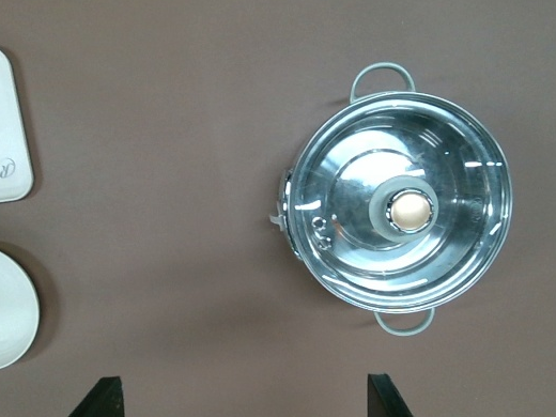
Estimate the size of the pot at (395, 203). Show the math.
Real size ≈ 24.3 cm
Opposite edges: (333, 292), (467, 112)
Apparent size = √((467 - 333)² + (292 - 112)²) = 224 px
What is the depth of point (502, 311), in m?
0.591
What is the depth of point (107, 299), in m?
0.627
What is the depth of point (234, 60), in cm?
56.9
